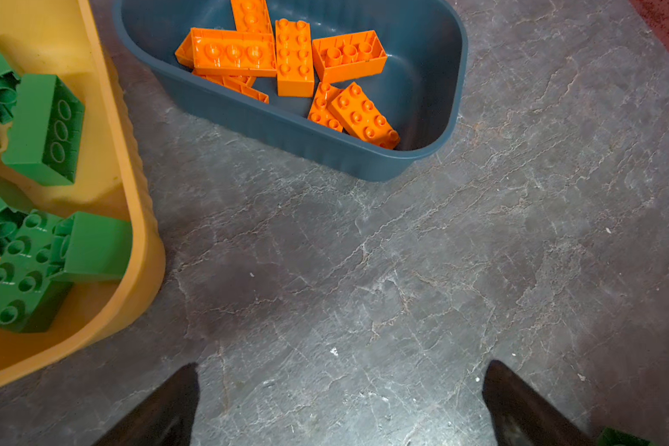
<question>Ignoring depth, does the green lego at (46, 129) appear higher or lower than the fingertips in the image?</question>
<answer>higher</answer>
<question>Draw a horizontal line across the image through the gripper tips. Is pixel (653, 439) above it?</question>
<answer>no</answer>
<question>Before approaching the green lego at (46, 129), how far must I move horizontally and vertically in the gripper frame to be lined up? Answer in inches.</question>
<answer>7.3 to the left and 2.0 up</answer>
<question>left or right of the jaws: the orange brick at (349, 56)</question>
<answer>right</answer>
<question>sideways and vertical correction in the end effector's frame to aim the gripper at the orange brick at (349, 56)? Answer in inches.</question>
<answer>0.4 to the right and 3.5 up</answer>
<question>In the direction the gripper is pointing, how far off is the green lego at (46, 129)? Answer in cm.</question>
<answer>12.8</answer>
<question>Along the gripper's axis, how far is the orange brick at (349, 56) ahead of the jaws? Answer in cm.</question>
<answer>23.5</answer>
